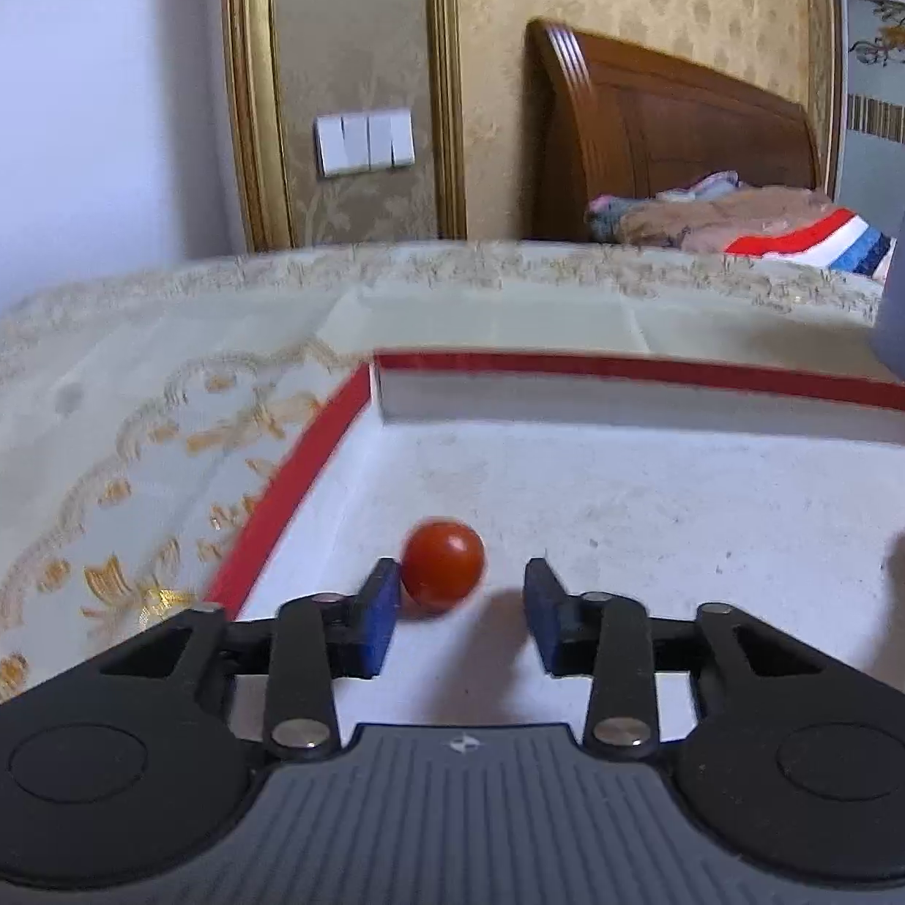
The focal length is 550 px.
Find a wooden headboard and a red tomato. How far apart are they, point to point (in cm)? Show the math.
Wooden headboard: at (641, 119), depth ≈ 107.9 cm
Red tomato: at (441, 553), depth ≈ 15.7 cm
Offset in the image plane ≈ 89.1 cm
Depth offset = 107.9 - 15.7 = 92.2 cm
Straight-line distance = sqrt(offset in the image plane^2 + depth offset^2) = sqrt(89.1^2 + 92.2^2) = 128.2 cm
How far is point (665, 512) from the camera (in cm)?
19.9
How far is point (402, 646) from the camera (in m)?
0.156
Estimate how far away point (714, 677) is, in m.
0.074
